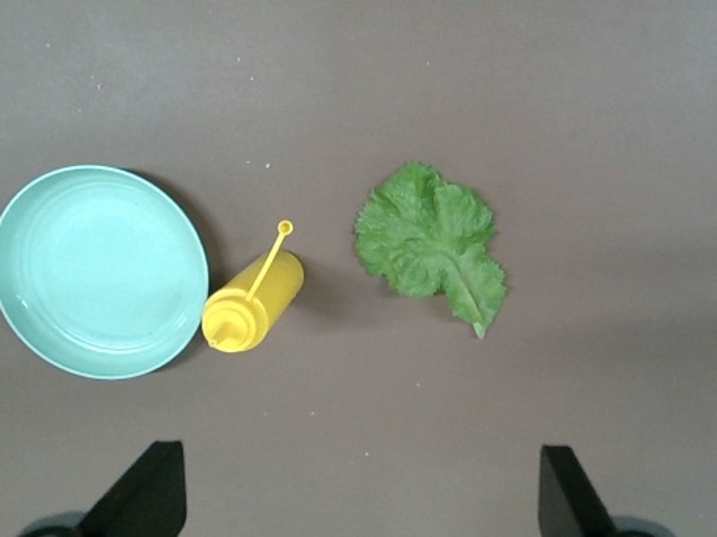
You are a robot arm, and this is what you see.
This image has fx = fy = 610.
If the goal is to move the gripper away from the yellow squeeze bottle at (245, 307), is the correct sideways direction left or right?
right

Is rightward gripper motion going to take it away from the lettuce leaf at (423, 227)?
no

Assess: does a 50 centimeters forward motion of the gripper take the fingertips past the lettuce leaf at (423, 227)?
yes

